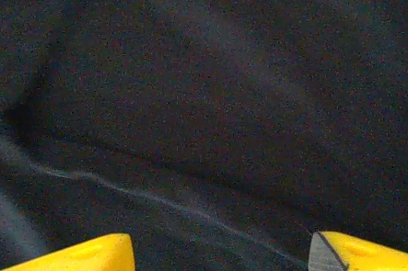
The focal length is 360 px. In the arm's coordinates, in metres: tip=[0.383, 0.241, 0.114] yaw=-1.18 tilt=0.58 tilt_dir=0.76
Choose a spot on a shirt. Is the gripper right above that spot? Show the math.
Shirt: at (204, 78)
Where the gripper would land: (263, 198)
Error right in the picture ≈ -0.031 m
Error up in the picture ≈ 0.064 m
Picture right, in the arm's axes = (cos(yaw), sin(yaw)) = (cos(-1.18), sin(-1.18)) = (0.381, -0.925)
Picture up, in the arm's axes = (-sin(yaw), cos(yaw)) = (0.925, 0.381)
Move = error right * picture right + error up * picture up = -0.031 * (0.381, -0.925) + 0.064 * (0.925, 0.381) = (0.047, 0.053) m
New position = tip + move = (0.383, 0.241) + (0.047, 0.053) = (0.430, 0.294) m
Length of the move = sqrt(0.047^2 + 0.053^2) = 0.071 m
Lined up (within 0.02 m)? 0.071 >= 0.02, so no
